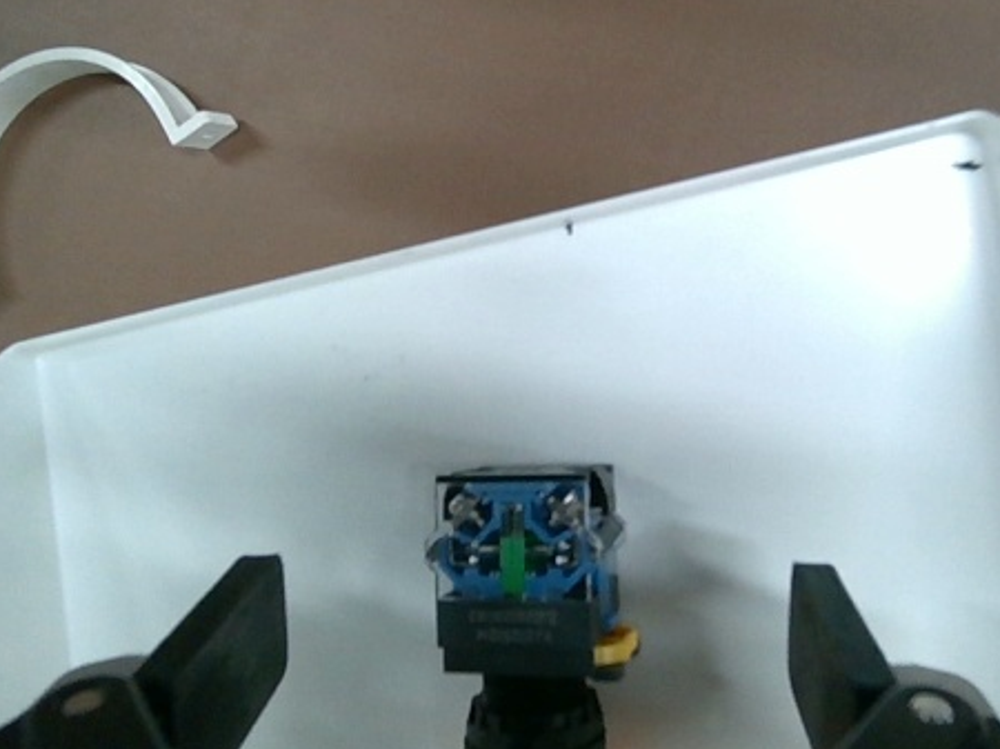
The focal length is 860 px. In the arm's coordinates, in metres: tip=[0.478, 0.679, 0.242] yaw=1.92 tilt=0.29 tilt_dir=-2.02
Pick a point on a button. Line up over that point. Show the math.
Button: pixel (525, 563)
Where the gripper would land: (557, 565)
Offset right in the image ≈ -0.008 m
Offset up in the image ≈ 0.000 m
Image right, in the arm's axes = (cos(yaw), sin(yaw)) = (cos(1.92), sin(1.92)) = (-0.342, 0.940)
Image up, in the arm's axes = (-sin(yaw), cos(yaw)) = (-0.940, -0.342)
Move = offset right × image right + offset up × image up = -0.008 × (-0.342, 0.940) + 0.000 × (-0.940, -0.342) = (0.003, -0.008) m
Target = tip + move = (0.478, 0.679) + (0.003, -0.008) = (0.481, 0.671) m
Distance to move = √(0.003² + (-0.008)²) = 0.009 m
Already lined up (within 0.02 m)? 0.009 < 0.02, so yes
